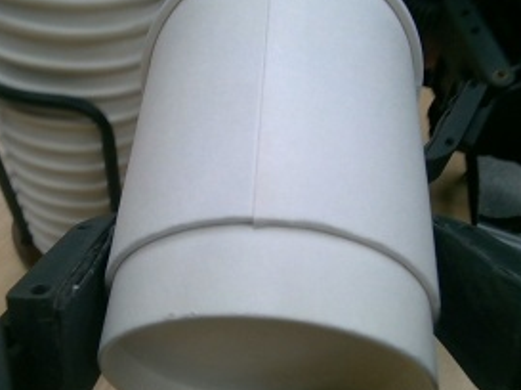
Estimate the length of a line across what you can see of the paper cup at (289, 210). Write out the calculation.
Actual size: about 5.7 cm
Endpoints: (121, 210), (428, 210)
Size in the image = 428 - 121 = 307 px
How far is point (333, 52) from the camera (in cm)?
7.7
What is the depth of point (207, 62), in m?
0.080
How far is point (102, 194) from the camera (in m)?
0.215
